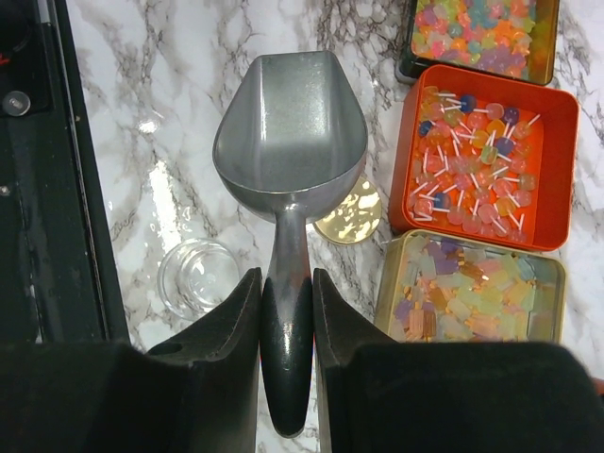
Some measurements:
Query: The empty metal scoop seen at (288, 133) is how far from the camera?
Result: Approx. 21.9 cm.
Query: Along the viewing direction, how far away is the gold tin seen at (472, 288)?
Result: Approx. 42.3 cm.
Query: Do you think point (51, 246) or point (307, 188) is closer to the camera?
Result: Point (307, 188).
